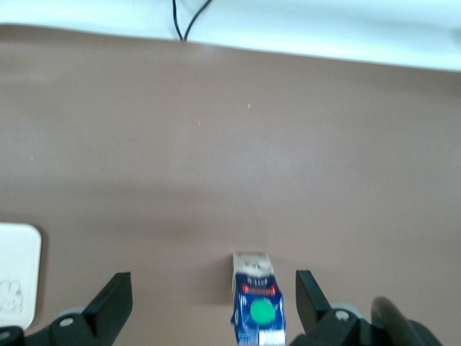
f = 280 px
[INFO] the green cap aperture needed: 3.6cm
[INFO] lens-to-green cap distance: 40.4cm
